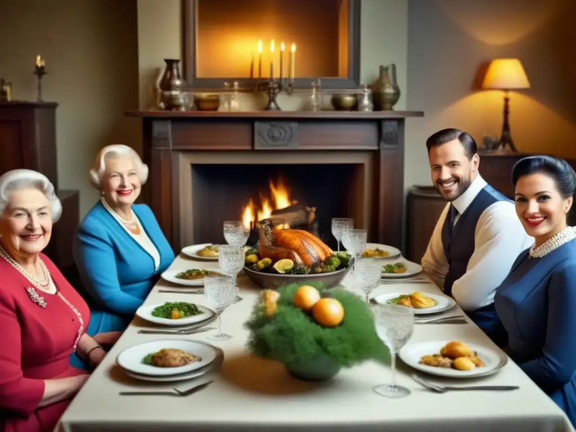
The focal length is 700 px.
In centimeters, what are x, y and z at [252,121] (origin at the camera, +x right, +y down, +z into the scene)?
(-21, -57, 417)

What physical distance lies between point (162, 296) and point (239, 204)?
253cm

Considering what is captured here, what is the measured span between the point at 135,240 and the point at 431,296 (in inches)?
44.4

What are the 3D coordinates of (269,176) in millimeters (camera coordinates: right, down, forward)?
(-127, -263, 4684)

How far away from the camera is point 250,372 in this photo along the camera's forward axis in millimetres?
1520

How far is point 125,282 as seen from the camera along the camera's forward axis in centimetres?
260

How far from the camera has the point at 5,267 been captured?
1.74 m

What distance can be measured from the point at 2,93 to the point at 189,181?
1.37m

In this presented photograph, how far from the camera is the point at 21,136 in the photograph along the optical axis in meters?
4.36

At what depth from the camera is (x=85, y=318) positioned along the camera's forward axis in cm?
200

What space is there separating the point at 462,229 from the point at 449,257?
15 cm

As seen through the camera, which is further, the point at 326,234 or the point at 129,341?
the point at 326,234

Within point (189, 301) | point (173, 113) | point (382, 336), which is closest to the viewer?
point (382, 336)

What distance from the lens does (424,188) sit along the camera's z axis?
15.7 feet

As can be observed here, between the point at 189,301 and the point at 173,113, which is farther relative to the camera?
the point at 173,113

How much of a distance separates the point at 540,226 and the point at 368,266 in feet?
1.50

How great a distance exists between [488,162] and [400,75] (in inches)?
34.6

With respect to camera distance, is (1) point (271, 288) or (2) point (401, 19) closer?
(1) point (271, 288)

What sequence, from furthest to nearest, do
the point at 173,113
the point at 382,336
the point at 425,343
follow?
1. the point at 173,113
2. the point at 425,343
3. the point at 382,336

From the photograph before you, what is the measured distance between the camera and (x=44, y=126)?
449cm

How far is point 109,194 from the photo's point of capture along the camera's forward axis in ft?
8.45

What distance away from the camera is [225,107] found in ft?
14.1

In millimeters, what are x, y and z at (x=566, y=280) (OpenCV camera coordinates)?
(676, 156, 1688)
